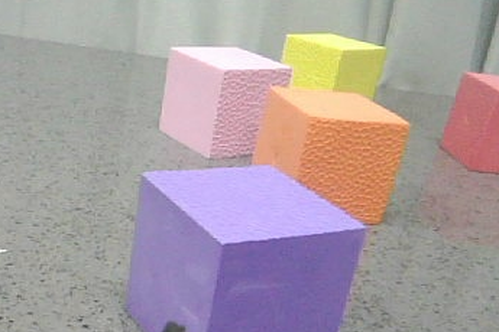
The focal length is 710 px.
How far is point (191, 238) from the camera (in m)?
0.234
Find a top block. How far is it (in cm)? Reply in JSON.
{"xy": [330, 61], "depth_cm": 58.0}
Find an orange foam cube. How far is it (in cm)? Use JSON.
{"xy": [336, 140], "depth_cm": 37.4}
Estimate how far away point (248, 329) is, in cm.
24.0
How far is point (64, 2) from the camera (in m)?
0.734
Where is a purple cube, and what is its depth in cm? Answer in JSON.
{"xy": [246, 259], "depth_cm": 22.5}
